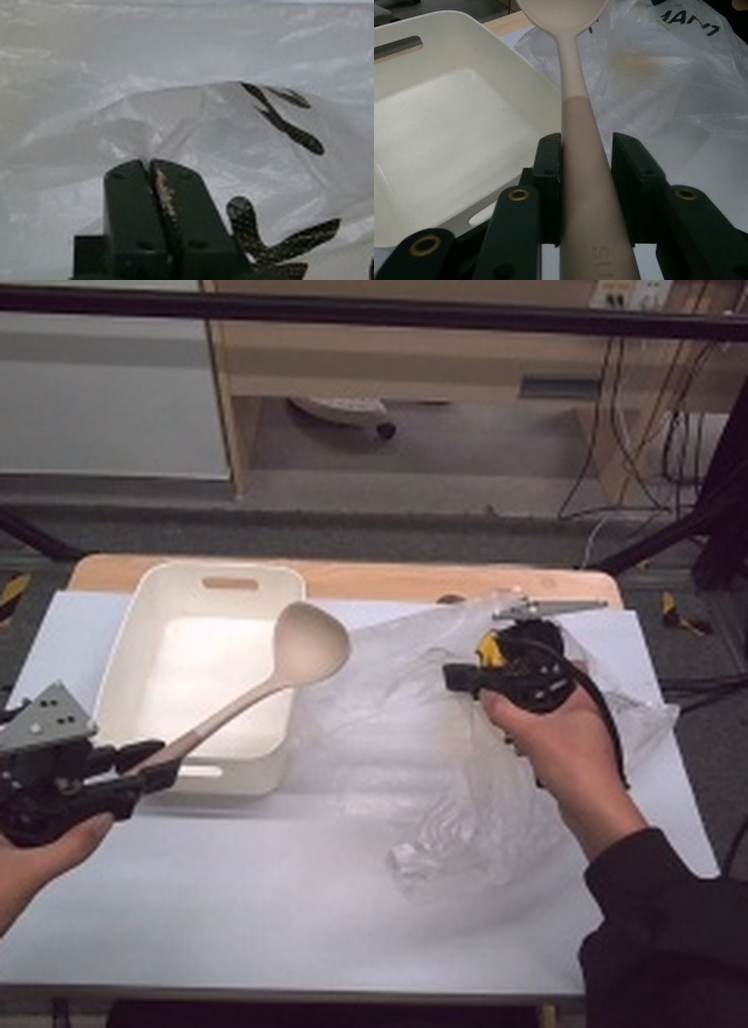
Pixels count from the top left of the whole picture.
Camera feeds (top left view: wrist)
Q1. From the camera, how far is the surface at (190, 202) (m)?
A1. 0.090 metres

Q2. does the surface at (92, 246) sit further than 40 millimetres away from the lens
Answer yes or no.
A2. Yes

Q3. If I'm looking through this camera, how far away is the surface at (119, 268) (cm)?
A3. 7.5 centimetres

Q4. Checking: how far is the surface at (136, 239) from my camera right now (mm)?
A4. 79 millimetres

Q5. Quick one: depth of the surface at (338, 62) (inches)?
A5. 11.1 inches

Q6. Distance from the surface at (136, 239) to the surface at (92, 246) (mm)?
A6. 12 millimetres

